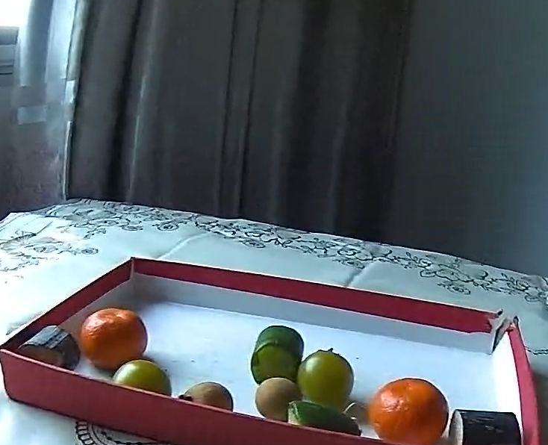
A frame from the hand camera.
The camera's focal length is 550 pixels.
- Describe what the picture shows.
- A shallow red-edged tray with a white inside holds orange and green round fruits, small brown round items and cut green and dark pieces, on a pale patterned cloth in front of dark curtains.
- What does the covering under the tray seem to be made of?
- Fabric
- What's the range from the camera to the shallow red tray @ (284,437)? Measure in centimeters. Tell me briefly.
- 26.0 cm from the camera.
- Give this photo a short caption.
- Fruit and vegetable pieces in a red-edged tray
